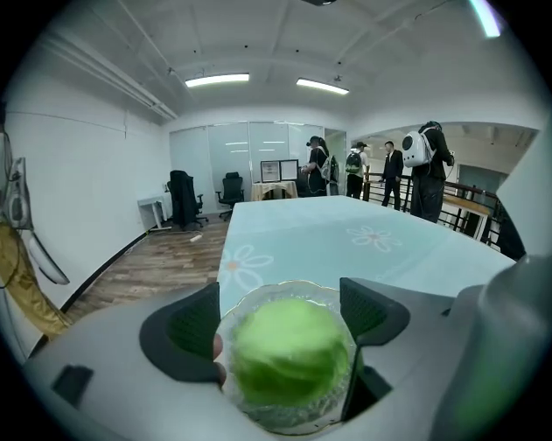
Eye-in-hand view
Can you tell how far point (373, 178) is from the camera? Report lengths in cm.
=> About 328.8 cm.
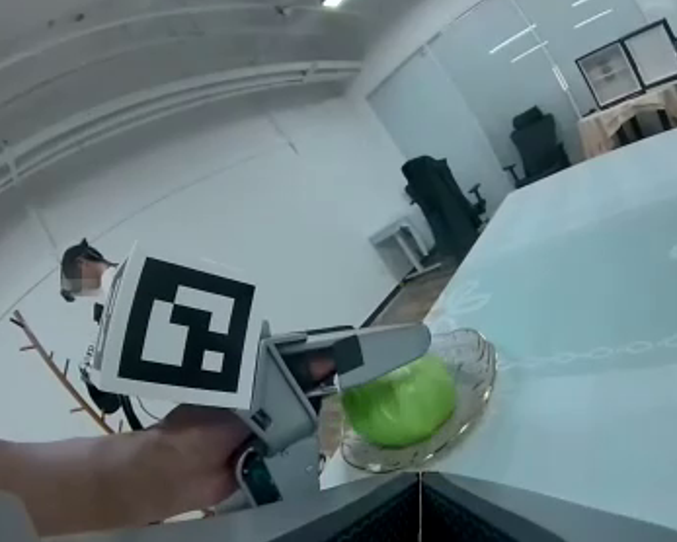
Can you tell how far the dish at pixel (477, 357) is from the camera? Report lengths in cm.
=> About 22.0 cm.
